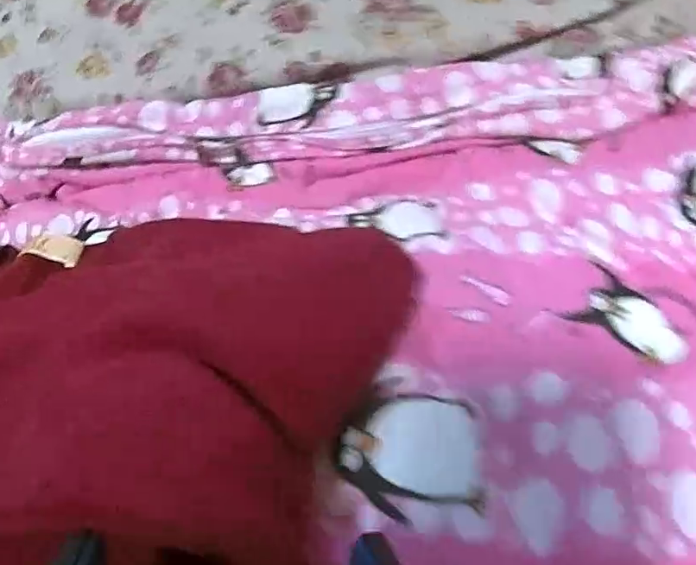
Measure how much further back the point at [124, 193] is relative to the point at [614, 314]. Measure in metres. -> 0.122 meters.
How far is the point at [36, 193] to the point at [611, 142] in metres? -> 0.381 meters.
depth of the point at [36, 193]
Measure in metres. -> 0.339 meters.
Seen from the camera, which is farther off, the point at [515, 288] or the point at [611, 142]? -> The point at [611, 142].
